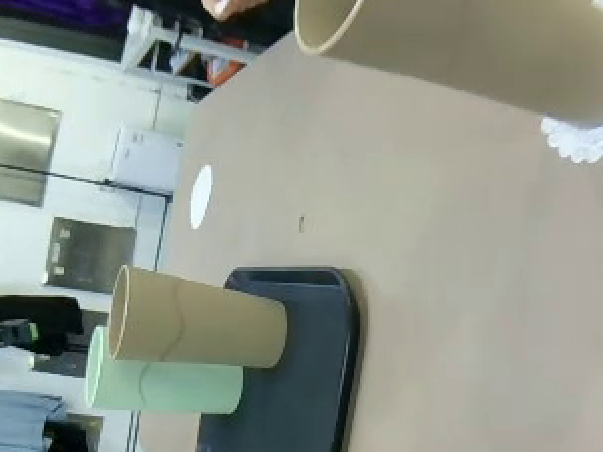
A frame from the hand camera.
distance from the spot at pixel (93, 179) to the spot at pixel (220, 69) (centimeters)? ~128.0 centimeters
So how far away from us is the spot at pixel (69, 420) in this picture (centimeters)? ~414.2 centimeters
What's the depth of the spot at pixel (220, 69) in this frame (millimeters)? ~3599 millimeters
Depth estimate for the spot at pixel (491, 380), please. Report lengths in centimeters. ~40.3 centimeters
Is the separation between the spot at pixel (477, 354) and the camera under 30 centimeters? no
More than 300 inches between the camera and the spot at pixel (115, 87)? no
